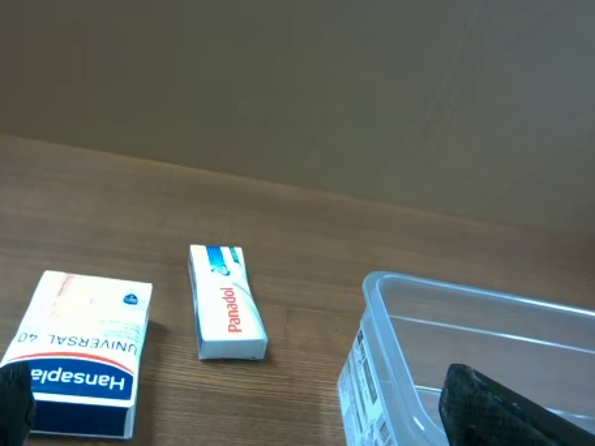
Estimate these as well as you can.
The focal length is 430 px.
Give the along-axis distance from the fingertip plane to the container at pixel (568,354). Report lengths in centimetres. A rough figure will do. 16
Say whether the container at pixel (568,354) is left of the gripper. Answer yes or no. No.
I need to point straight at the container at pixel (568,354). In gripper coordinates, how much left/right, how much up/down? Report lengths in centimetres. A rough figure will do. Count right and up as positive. [23, -13]
